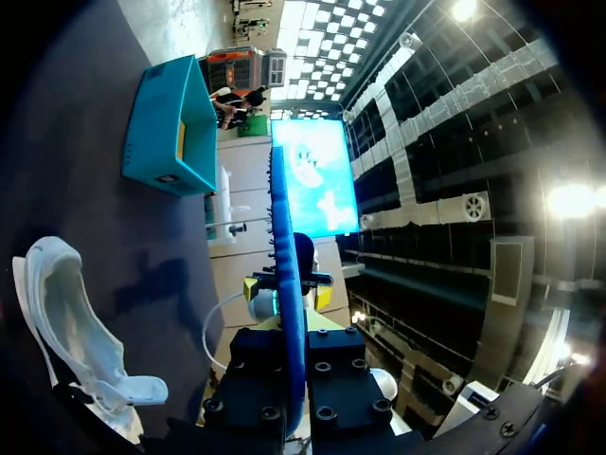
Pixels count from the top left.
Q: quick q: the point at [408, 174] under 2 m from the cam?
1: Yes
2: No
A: 2
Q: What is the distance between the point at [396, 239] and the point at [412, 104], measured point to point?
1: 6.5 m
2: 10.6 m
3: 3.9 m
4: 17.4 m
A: 3
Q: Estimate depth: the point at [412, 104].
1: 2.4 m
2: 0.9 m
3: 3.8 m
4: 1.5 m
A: 3
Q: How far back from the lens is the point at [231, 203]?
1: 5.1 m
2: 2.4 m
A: 2
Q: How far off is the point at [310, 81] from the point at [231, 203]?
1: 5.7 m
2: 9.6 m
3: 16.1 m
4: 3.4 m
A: 1
